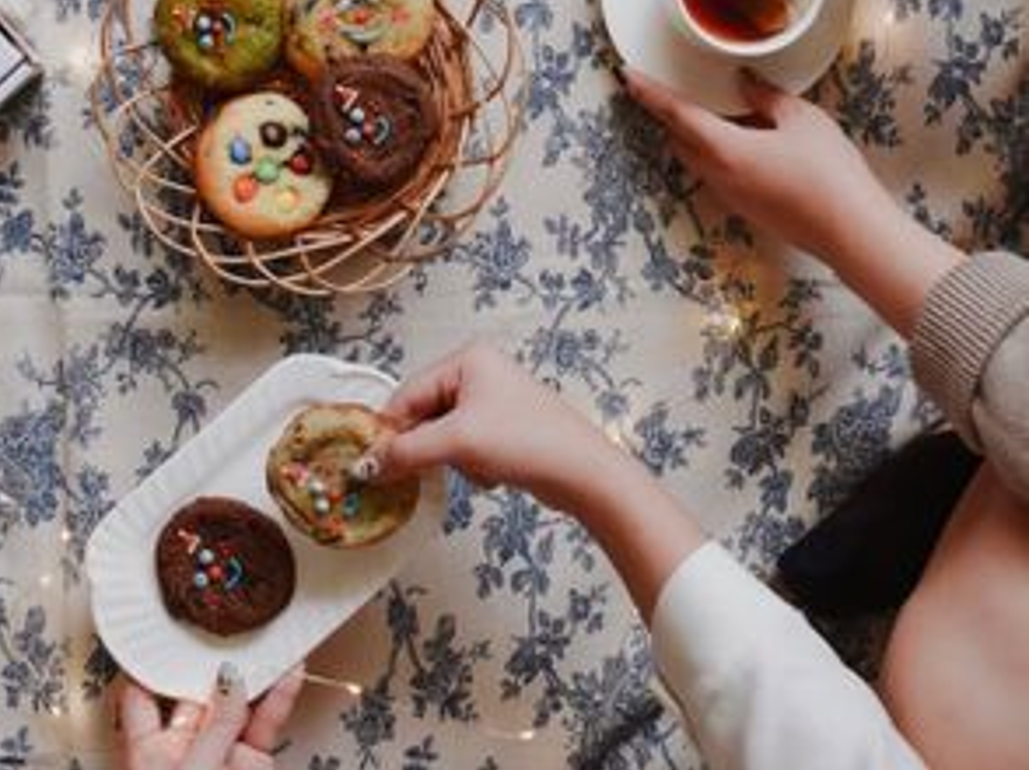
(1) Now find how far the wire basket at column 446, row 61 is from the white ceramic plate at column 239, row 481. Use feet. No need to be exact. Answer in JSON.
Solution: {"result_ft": 1}
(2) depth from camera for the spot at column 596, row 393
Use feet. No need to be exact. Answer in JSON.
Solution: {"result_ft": 6}
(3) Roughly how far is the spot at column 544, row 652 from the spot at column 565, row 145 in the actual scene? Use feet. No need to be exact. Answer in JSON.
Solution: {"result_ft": 1}
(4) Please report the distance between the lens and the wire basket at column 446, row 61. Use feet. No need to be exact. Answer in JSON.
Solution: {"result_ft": 6}
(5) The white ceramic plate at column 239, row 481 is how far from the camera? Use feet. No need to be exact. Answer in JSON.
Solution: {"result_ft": 6}
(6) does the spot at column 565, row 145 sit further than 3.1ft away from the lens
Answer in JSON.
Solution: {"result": true}
